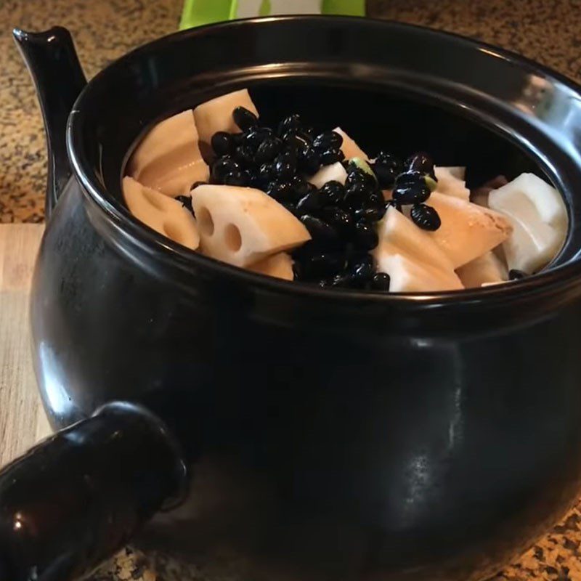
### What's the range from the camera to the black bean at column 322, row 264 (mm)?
approx. 475 mm

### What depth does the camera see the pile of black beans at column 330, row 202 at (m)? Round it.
approx. 0.49 m

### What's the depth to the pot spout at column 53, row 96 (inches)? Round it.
approx. 21 in

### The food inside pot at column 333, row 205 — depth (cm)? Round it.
approx. 49 cm

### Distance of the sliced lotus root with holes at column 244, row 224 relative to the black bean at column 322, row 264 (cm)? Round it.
approx. 3 cm

